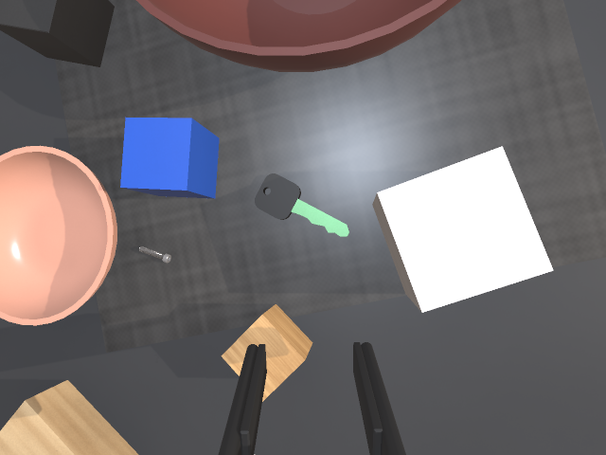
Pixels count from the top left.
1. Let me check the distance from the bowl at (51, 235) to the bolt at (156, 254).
Measured in 3D, the distance from the bowl at (51, 235) to the bolt at (156, 254) is 0.065 metres.
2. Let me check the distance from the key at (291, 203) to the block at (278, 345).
Measured in 3D, the distance from the key at (291, 203) to the block at (278, 345) is 0.069 metres.
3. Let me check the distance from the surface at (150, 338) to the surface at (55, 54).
Measured in 3D, the distance from the surface at (150, 338) to the surface at (55, 54) is 0.167 metres.
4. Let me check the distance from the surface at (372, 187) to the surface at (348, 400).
Measured in 3D, the distance from the surface at (372, 187) to the surface at (348, 400) is 0.107 metres.
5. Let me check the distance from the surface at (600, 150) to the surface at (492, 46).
Measured in 3D, the distance from the surface at (600, 150) to the surface at (492, 46) is 0.070 metres.
